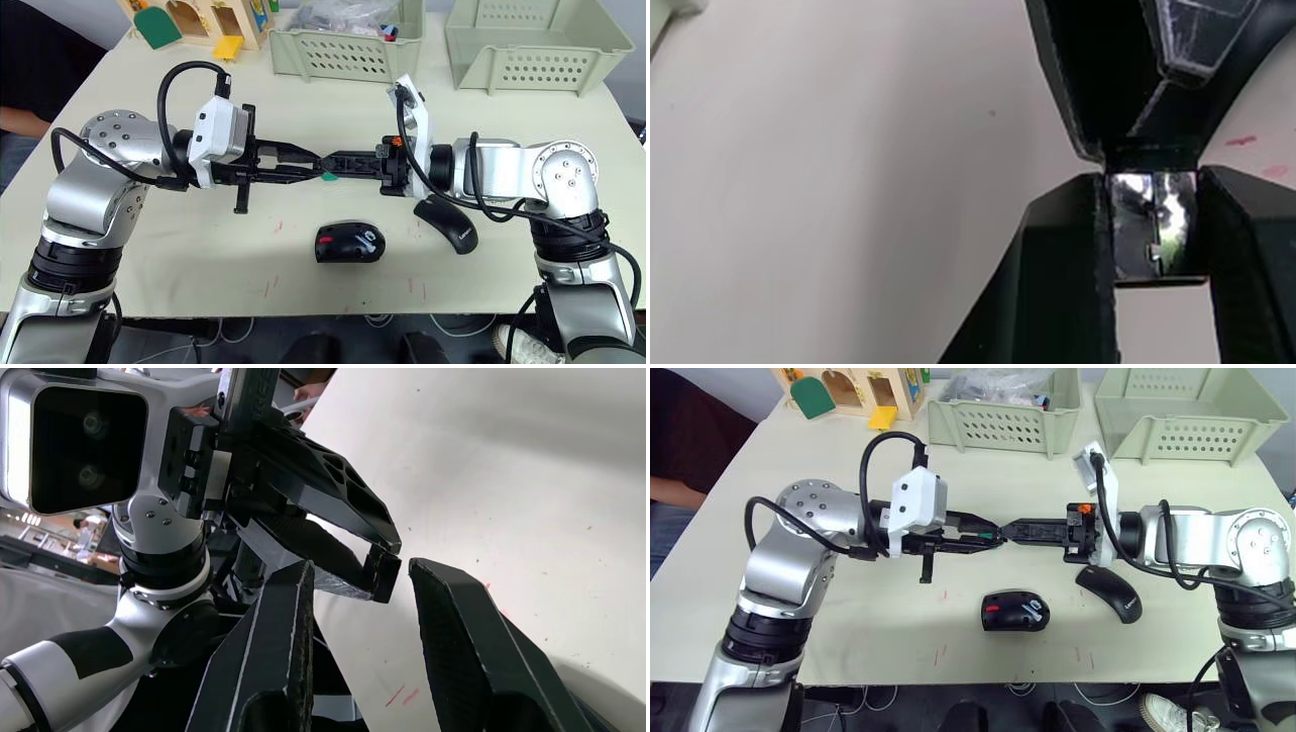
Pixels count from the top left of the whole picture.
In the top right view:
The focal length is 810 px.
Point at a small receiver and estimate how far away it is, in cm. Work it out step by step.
Location: (1157, 231)
Edges: (1150, 176), (1155, 282)
Size in the image = √((1155 − 1150)² + (282 − 176)²) = 106 px
Real size ≈ 1.3 cm
Distance = focal length × real size ÷ size in the image = 810 × 1.3 ÷ 106 = 9.9 cm
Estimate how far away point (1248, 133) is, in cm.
30.4
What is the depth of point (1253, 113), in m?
0.310
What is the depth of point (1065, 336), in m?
0.068
